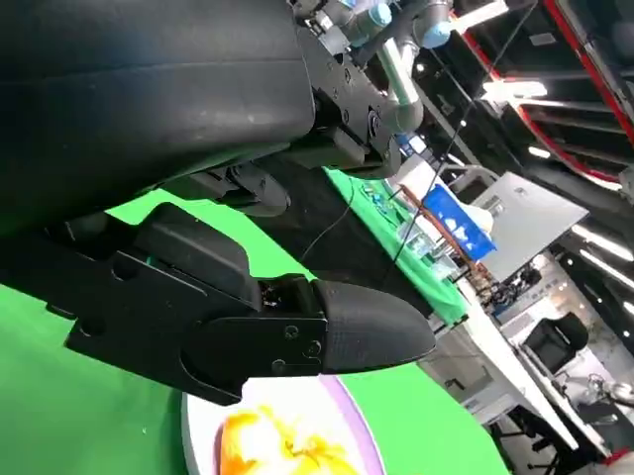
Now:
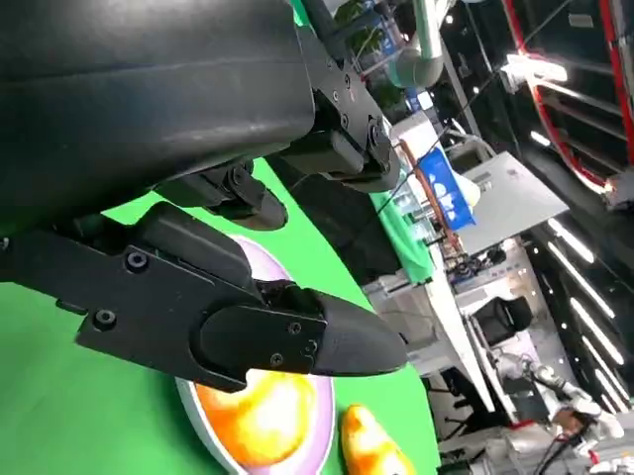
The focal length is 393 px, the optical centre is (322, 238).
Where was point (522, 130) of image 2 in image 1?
[519, 149]
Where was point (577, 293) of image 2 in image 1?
[628, 296]
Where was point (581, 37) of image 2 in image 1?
[548, 53]
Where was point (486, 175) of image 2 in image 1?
[495, 199]
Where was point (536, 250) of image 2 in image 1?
[570, 261]
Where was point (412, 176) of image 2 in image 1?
[420, 217]
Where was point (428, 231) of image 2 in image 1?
[451, 267]
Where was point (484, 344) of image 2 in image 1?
[546, 372]
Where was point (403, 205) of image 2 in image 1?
[418, 247]
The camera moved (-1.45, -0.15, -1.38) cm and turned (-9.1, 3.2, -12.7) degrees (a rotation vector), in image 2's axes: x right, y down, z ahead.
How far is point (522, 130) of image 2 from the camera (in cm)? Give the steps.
Same point in image 1: (519, 149)
Lens distortion: small
With the camera's turn undone = (519, 149) rotated by (9.1, -3.2, 12.7) degrees = (521, 129)
Shift in x = 521 - 522 = -1 px, too small to triangulate
Depth by eye: about 613.0 cm
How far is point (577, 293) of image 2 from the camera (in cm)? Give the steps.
Same point in image 1: (628, 296)
Lens distortion: small
With the camera's turn undone = (628, 296) rotated by (9.1, -3.2, 12.7) degrees = (576, 292)
Shift in x = 576 - 577 = -1 px, too small to triangulate
Depth by eye: about 561.1 cm
